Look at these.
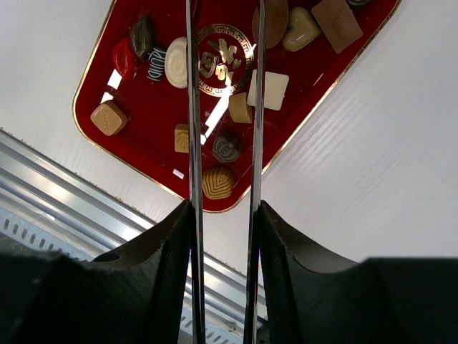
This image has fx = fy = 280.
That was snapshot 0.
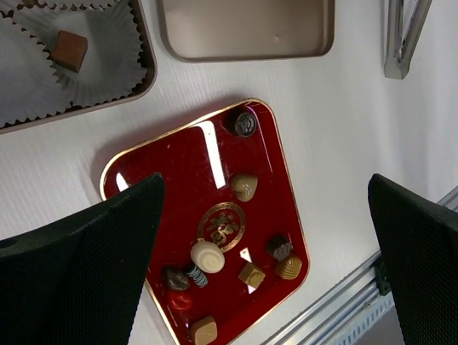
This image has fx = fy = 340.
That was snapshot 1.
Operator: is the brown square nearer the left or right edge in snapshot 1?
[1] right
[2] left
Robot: [2]
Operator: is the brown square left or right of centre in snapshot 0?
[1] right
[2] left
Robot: [1]
